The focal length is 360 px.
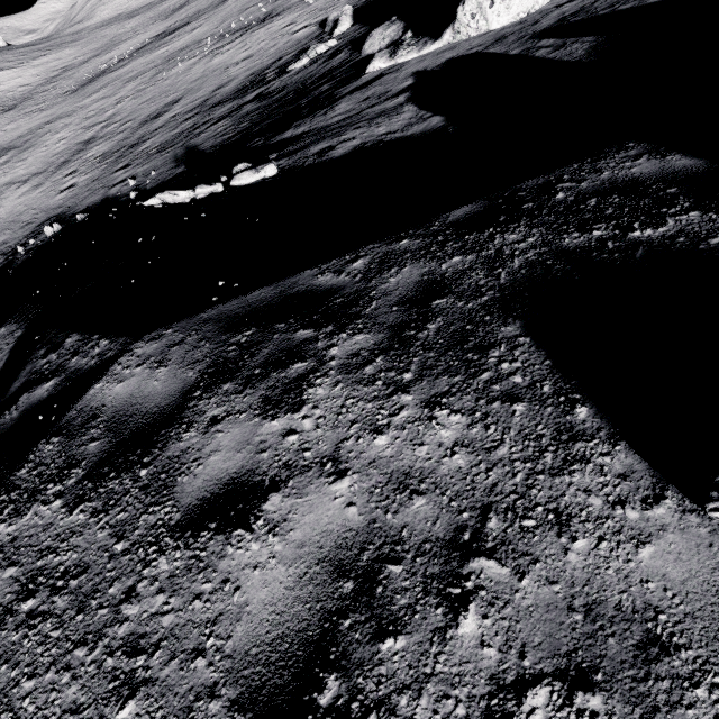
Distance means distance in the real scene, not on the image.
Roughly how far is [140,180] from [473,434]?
20640mm

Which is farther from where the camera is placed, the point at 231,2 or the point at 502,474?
the point at 231,2

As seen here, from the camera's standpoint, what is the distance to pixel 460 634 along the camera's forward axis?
167 cm

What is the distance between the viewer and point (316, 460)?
2.42 m

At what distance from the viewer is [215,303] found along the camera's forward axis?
409 cm

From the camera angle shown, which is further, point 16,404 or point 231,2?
point 231,2

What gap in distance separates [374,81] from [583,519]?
15.3 metres

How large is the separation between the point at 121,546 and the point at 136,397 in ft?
4.45

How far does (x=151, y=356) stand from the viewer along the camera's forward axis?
3.63 metres

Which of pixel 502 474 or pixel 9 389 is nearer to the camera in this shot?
pixel 502 474

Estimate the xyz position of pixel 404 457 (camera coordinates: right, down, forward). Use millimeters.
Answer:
(287, 621, 2271)

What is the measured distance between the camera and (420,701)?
1.57 meters

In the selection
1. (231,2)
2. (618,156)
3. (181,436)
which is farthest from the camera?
(231,2)

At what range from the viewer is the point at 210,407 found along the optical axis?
298 cm

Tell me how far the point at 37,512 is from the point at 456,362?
3399 millimetres

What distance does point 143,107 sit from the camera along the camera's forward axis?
1124 inches

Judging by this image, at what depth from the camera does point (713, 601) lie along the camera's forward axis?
1.52 meters

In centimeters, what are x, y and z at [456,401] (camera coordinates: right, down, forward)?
(66, 28, 243)

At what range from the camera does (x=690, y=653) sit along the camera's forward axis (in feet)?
4.76

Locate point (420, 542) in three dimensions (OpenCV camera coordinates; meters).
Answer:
(0.33, 0.99, 1.95)

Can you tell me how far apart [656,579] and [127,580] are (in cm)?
288

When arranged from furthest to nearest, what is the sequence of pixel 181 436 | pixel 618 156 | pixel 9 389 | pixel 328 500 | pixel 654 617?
pixel 9 389 → pixel 618 156 → pixel 181 436 → pixel 328 500 → pixel 654 617

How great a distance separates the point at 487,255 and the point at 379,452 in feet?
7.52
